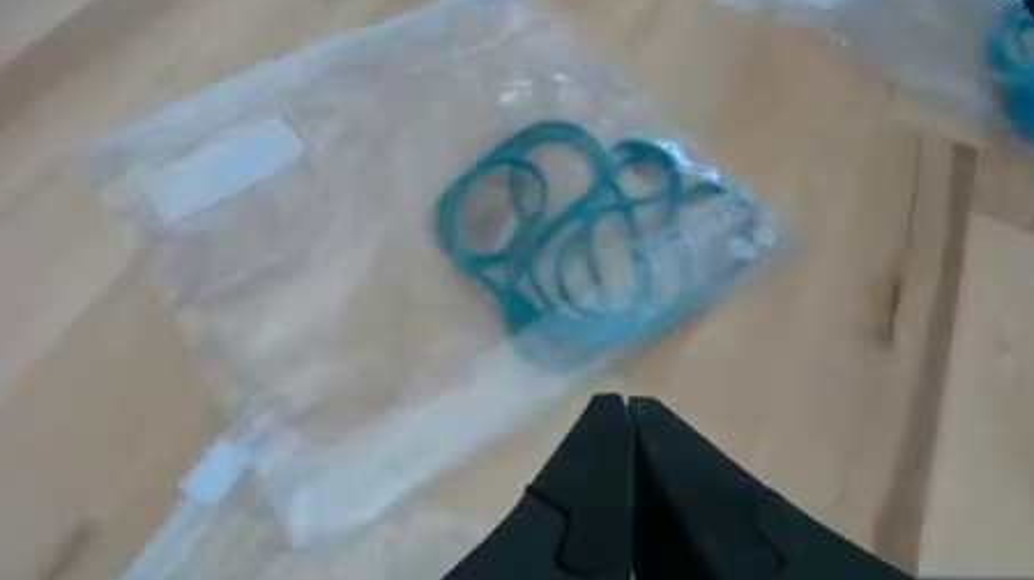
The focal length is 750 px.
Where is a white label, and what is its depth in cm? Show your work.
Location: (256, 148)
Edges: (150, 204), (296, 131)
Apparent size = √((296 - 150)² + (204 - 131)²) = 163 px
Real size ≈ 4.8 cm
Distance from the camera = focal length × real size / apparent size = 750 × 4.8 / 163 = 22.1 cm
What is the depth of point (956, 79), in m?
0.28
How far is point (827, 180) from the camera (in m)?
0.24
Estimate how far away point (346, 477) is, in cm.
17.6
